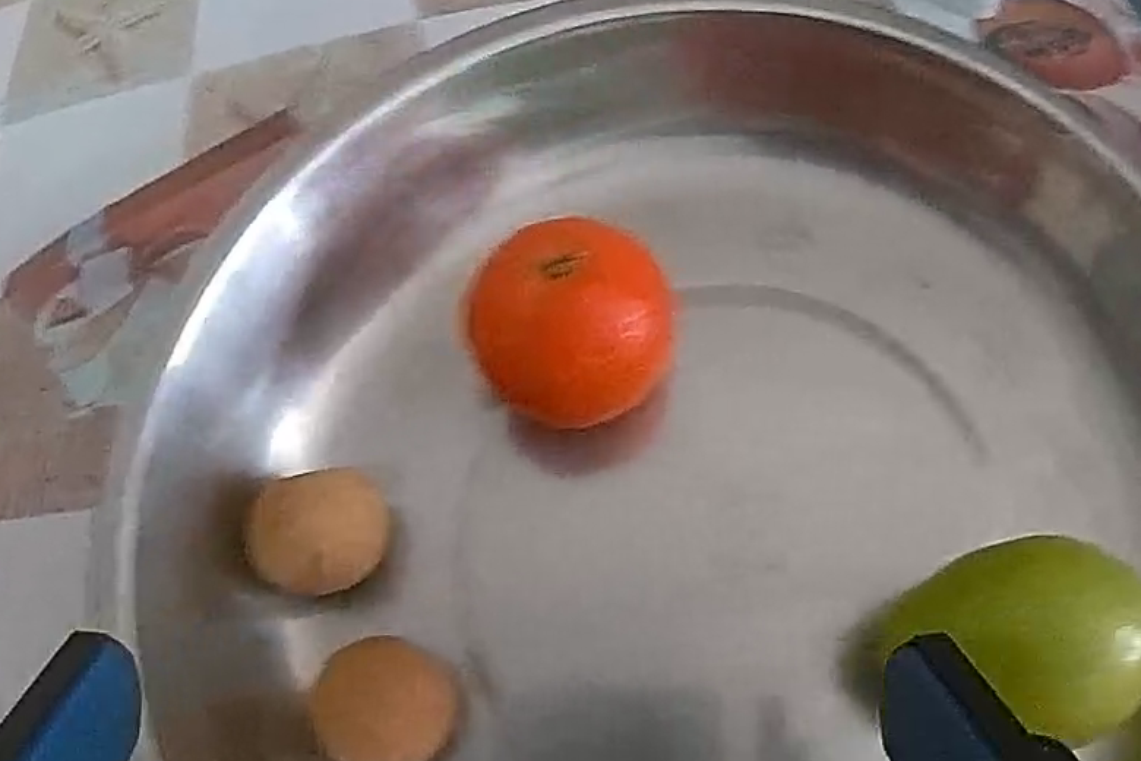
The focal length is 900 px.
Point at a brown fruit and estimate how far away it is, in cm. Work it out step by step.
Location: (316, 533)
Endpoints: (245, 532), (389, 532)
Span in the image = 389 - 245 = 144 px
True span ~ 2.8 cm
Distance = focal length * true span / span in the image = 900 * 2.8 / 144 = 17.5 cm
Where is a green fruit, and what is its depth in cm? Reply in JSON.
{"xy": [1064, 632], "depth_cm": 12.3}
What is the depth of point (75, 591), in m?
0.18
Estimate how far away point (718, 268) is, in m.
0.19
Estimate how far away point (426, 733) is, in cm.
14.7
